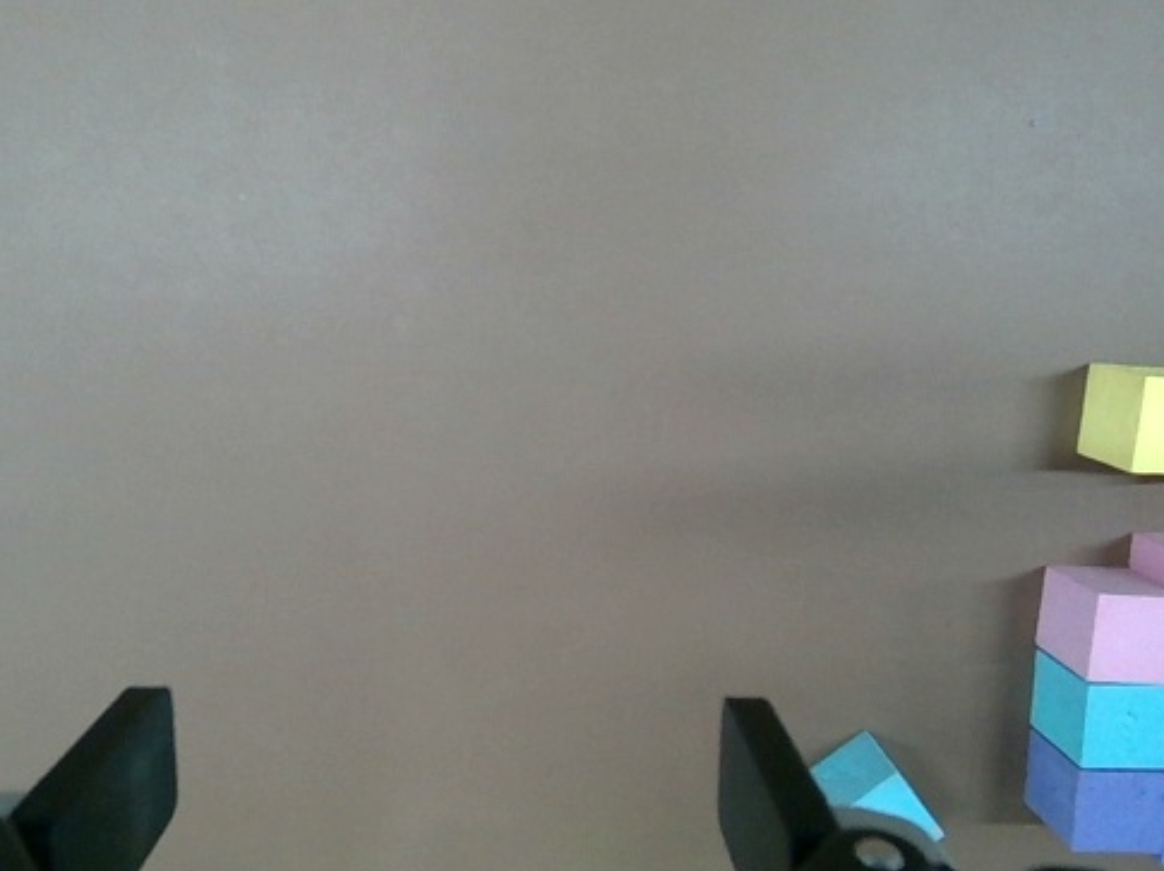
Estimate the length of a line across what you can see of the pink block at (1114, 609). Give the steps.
Actual size: about 7.7 cm
Endpoints: (1107, 682), (1118, 570)
Size in pixels = sqrt((1118 - 1107)^2 + (682 - 570)^2) = 113 px
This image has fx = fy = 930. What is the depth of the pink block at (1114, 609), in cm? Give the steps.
Distance from the camera = focal length * actual size / size in pixels = 930 * 7.7 / 113 = 63.4 cm
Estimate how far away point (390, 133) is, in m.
0.62
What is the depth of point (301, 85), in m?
0.62
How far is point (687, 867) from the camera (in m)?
0.69
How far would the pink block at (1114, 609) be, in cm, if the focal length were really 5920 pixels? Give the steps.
Distance from the camera = focal length * actual size / size in pixels = 5920 * 7.7 / 113 = 403.4 cm
